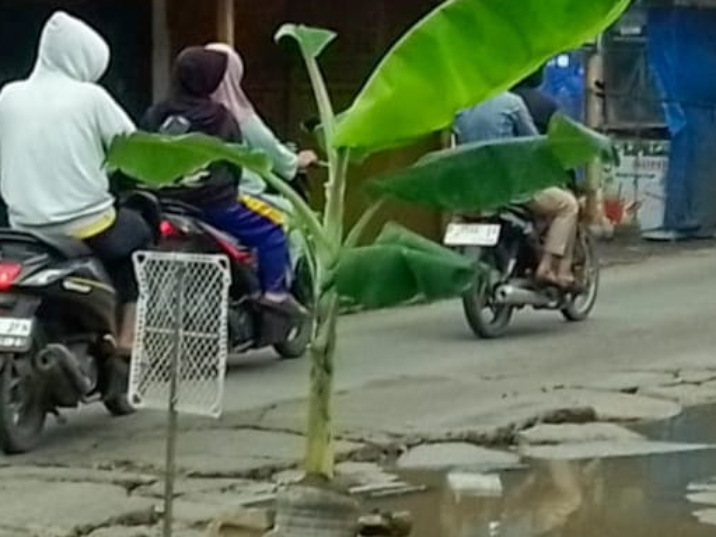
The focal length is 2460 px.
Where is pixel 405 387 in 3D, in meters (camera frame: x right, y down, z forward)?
(0.24, 0.61, 12.60)

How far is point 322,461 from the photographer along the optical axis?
26.1 ft

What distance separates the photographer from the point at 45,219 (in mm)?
10887

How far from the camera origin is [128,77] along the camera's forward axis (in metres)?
17.5

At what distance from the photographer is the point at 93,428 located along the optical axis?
1125cm

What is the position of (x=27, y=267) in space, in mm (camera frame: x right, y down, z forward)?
(-1393, -5, 10550)

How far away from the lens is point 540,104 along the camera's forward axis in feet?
49.6

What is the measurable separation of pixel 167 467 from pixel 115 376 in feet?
9.57

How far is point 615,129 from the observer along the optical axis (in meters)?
24.2

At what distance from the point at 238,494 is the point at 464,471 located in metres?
1.00

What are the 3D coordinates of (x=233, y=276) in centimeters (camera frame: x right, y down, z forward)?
(-62, 4, 1233)

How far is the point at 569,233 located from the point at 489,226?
706 mm

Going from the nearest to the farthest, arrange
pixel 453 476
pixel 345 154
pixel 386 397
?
pixel 345 154
pixel 453 476
pixel 386 397

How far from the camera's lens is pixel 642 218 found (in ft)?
75.5

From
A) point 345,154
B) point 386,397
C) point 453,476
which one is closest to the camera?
point 345,154

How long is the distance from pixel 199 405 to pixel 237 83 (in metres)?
4.06

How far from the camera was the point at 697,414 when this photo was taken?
1164 cm

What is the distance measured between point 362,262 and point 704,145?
1524cm

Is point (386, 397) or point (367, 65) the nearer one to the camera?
point (386, 397)

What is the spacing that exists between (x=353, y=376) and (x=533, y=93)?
9.63 ft

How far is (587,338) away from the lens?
48.8 ft

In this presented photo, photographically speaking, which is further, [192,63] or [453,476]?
[192,63]

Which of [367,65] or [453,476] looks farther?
[367,65]
